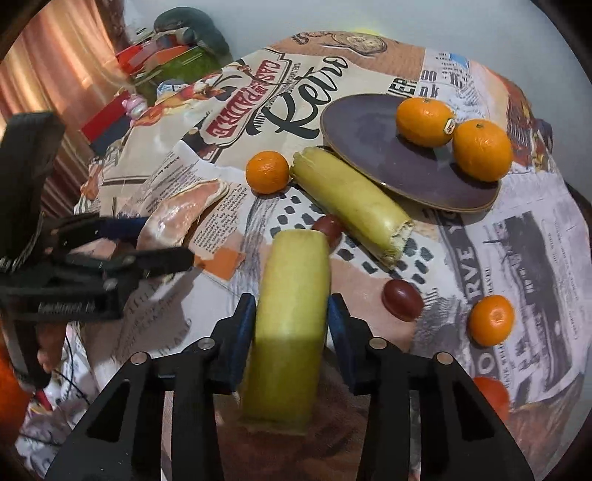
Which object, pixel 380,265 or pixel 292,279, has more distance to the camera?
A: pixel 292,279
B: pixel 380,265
B
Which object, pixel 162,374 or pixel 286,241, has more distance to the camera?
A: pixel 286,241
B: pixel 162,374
A
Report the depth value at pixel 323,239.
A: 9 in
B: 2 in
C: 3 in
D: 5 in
D
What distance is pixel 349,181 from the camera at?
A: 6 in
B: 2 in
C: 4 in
A
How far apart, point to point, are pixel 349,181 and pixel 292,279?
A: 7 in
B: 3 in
B
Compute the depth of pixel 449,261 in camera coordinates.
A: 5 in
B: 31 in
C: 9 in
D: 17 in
A
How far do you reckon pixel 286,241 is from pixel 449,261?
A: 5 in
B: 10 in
A
